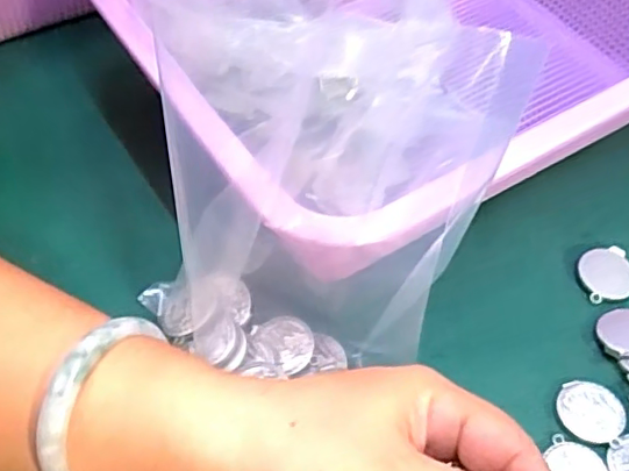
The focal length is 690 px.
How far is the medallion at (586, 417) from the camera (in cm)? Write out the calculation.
Edges: (556, 413), (626, 413)
True span ≈ 3.1 cm
Span in the image = 626 - 556 = 70 px
Depth = focal length · true span / span in the image = 690 · 3.1 / 70 = 30.6 cm
